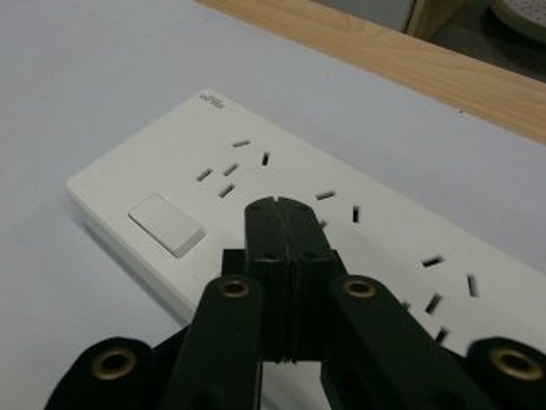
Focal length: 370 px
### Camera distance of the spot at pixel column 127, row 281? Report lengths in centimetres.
14.8 centimetres.

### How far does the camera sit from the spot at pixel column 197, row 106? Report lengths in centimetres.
17.7 centimetres.

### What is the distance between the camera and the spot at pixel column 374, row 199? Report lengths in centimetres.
14.6 centimetres.

